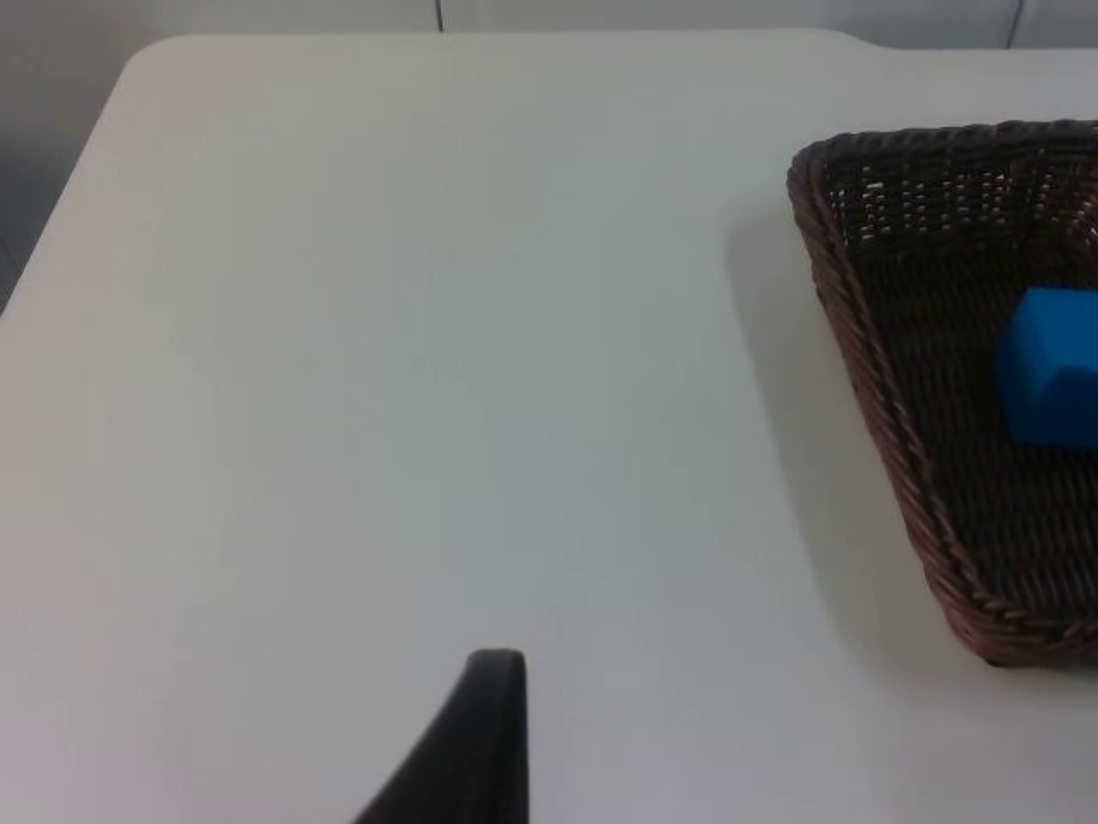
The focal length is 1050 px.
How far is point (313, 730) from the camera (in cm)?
41.8
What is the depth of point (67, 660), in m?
0.440
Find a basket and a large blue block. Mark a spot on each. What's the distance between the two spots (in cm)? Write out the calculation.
Basket: pixel (891, 431), depth ≈ 42.1 cm
Large blue block: pixel (1050, 368), depth ≈ 44.8 cm
Difference in the image plane ≈ 8.0 cm
Depth difference = 44.8 - 42.1 = 2.7 cm
Distance = √(difference in the image plane² + depth difference²) = √(8.0² + 2.7²) = 8.4 cm
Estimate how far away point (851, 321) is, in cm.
45.9
